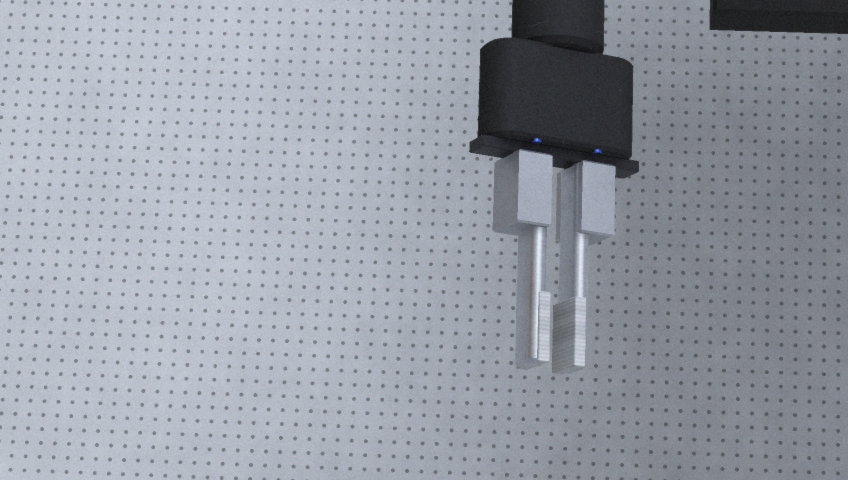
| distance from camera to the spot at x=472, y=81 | 1.96m. |
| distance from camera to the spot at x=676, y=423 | 1.89m. |
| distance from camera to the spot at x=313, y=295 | 1.92m. |
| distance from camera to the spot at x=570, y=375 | 1.90m. |
